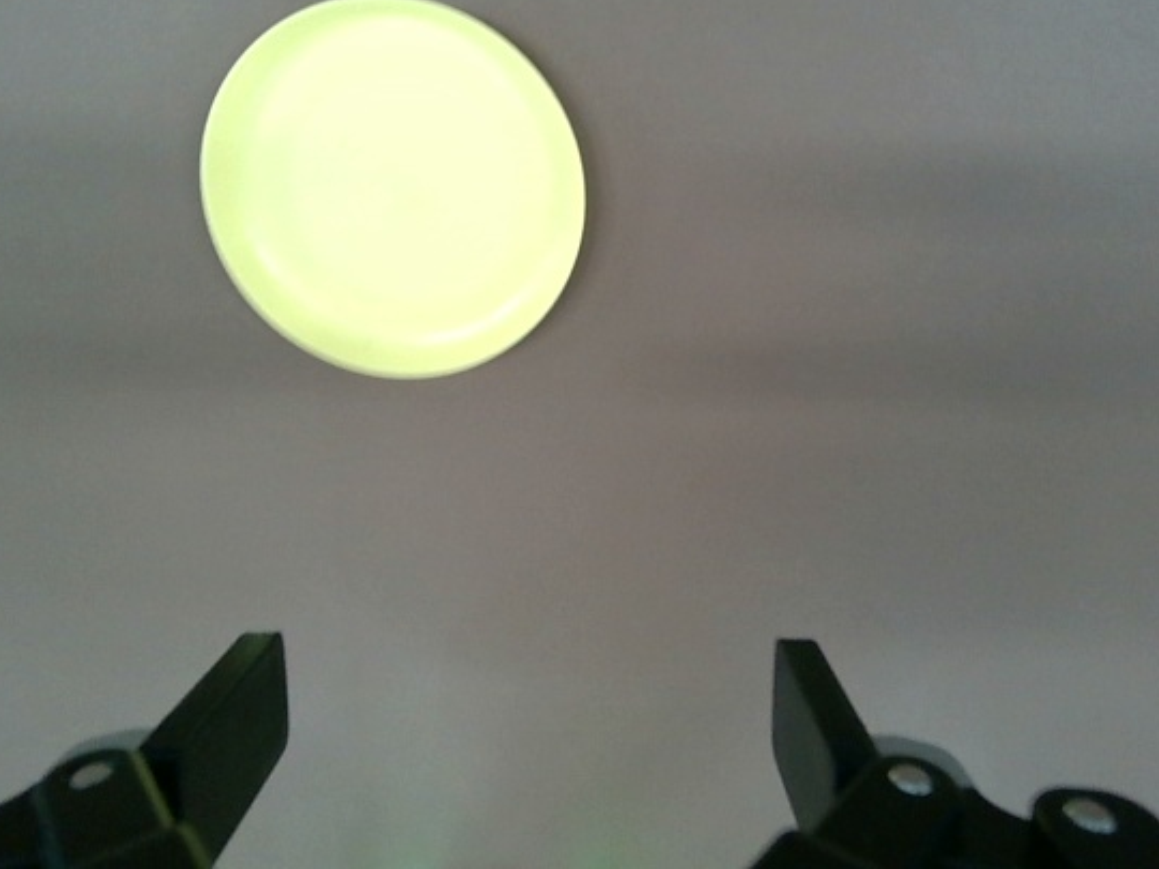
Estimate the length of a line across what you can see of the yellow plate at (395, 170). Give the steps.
True size ≈ 18.5 cm
Edges: (202, 185), (582, 185)
Size in the image = 582 − 202 = 380 px
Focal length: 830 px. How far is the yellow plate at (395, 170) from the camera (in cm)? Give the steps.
Distance from the camera = focal length × true size / size in the image = 830 × 18.5 / 380 = 40.4 cm
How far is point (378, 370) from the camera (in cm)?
44.4
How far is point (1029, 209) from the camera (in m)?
0.420
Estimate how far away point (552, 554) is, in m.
0.498
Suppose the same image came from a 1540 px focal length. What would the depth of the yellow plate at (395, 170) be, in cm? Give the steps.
Distance from the camera = focal length × true size / size in the image = 1540 × 18.5 / 380 = 75.0 cm
